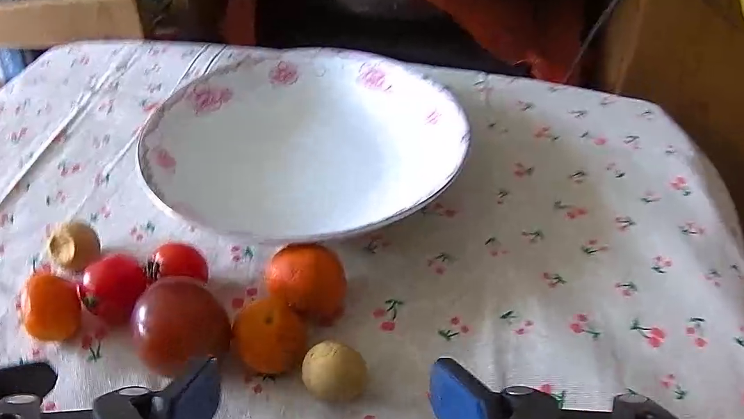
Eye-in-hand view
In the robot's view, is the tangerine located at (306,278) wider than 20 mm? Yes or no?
Yes.

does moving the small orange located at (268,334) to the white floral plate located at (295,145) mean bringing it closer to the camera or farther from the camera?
Farther.

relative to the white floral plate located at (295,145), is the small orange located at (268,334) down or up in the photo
Down.

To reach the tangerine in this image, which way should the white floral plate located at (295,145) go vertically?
Down.

